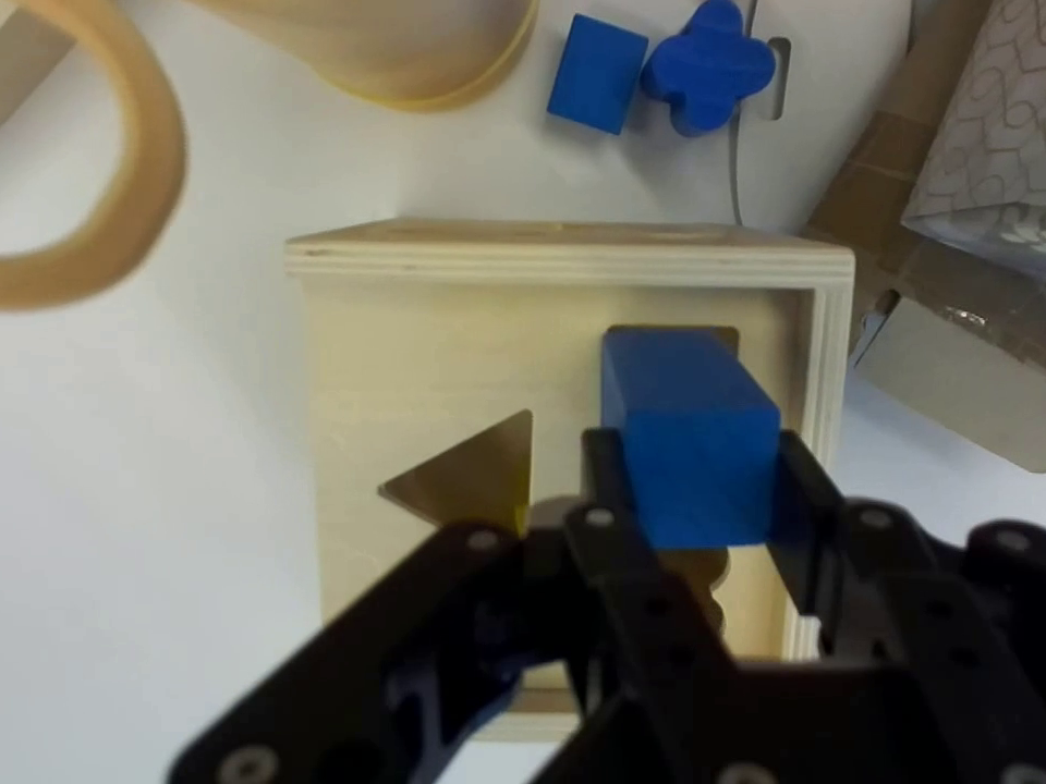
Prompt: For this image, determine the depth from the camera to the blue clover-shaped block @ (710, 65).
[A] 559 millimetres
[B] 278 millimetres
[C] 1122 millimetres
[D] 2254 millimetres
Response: B

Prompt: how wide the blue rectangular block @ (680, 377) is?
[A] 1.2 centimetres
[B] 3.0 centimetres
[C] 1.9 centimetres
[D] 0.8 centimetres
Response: B

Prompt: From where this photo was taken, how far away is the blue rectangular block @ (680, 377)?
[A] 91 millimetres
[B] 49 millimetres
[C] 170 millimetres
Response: C

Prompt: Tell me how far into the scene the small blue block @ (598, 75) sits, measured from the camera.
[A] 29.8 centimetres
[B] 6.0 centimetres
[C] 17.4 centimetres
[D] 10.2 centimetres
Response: A

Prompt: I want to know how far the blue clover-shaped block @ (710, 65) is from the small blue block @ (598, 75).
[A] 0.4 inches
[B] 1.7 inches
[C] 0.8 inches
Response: B

